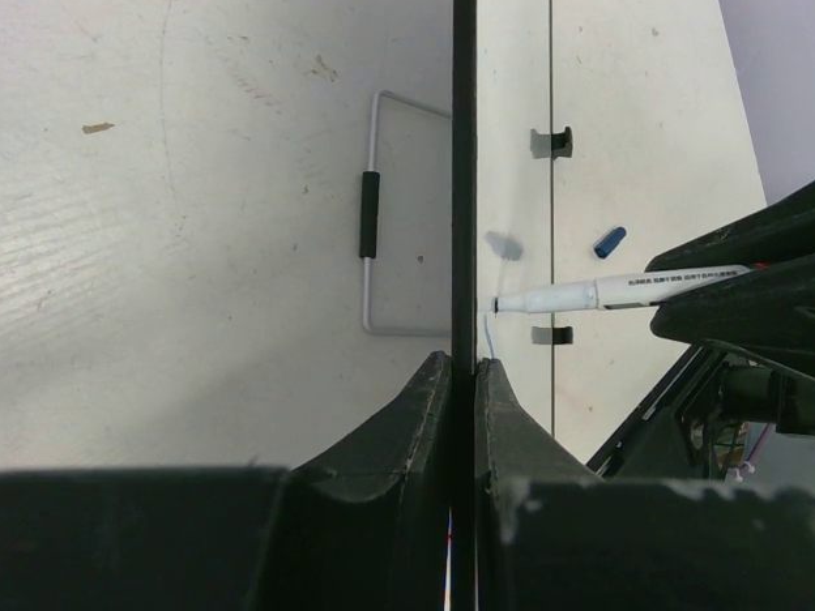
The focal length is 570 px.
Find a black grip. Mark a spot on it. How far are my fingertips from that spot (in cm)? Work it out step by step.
Where the fingertips would meet: at (465, 369), depth ≈ 14.9 cm
Black grip: at (371, 179), depth ≈ 34.6 cm
Ahead = object depth − fingertip depth = 34.6 − 14.9 = 19.7 cm
Right of the fingertips ≈ -6.5 cm
Down from the fingertips ≈ -9.4 cm
Distance = √(ahead² + right² + down²) = √(19.7² + (-6.5)² + (-9.4)²) = 22.8 cm
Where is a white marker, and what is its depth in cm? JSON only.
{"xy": [636, 290], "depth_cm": 16.3}
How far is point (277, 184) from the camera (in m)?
0.31
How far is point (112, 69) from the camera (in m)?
0.26
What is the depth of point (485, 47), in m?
0.42
